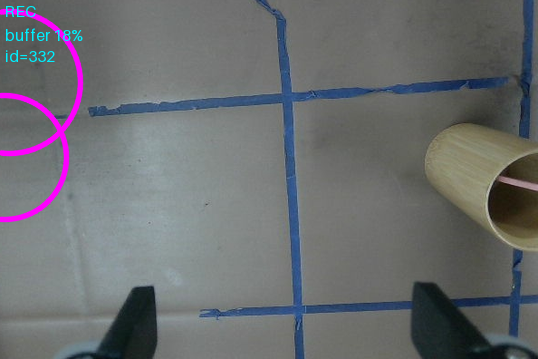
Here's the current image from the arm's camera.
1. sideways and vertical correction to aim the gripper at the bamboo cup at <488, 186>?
That's 6.4in right and 0.5in up.
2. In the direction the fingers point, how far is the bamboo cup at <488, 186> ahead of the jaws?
Approximately 5.9in.
